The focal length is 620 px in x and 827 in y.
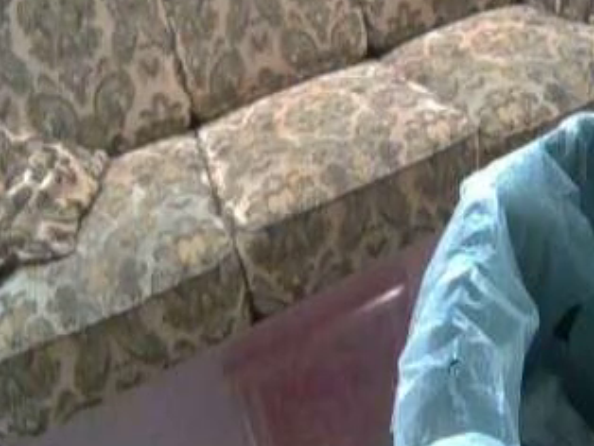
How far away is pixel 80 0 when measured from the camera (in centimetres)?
168.4

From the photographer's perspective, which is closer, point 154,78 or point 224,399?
point 224,399

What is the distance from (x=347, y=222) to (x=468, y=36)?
70.3 centimetres

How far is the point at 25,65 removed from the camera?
65.62 inches

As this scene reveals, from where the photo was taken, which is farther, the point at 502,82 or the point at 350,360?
the point at 502,82

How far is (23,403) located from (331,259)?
636mm

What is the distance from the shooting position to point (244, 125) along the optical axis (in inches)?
65.30

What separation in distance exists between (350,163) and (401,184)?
11.6 centimetres

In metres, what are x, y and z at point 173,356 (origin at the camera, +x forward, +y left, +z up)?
(1.298, 0.248, -0.206)

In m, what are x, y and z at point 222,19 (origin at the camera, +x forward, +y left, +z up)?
(1.758, 0.198, 0.421)

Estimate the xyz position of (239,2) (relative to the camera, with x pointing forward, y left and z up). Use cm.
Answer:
(176.3, 15.2, 45.9)

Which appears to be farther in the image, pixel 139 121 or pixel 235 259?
pixel 139 121

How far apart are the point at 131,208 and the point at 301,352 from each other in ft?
2.370

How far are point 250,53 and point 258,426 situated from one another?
3.756 ft

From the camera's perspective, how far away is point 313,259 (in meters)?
1.317

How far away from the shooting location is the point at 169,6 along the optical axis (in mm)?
1741

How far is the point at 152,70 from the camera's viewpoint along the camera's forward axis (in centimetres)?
173.8

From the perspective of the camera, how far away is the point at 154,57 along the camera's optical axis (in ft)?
5.703

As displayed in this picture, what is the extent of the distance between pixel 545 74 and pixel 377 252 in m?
0.545

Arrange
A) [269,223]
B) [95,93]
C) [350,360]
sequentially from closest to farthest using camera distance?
[350,360]
[269,223]
[95,93]

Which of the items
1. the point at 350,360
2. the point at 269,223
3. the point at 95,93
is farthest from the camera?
the point at 95,93

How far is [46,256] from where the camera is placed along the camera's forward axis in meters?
1.348

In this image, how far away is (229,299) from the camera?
1.304 m
